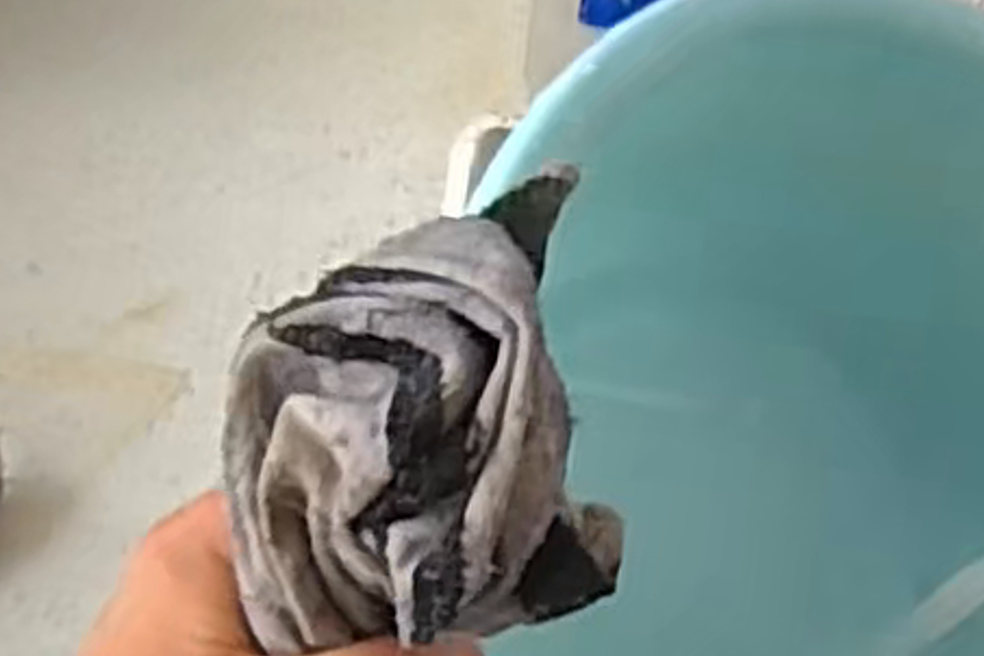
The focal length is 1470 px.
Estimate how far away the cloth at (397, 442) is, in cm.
26.6
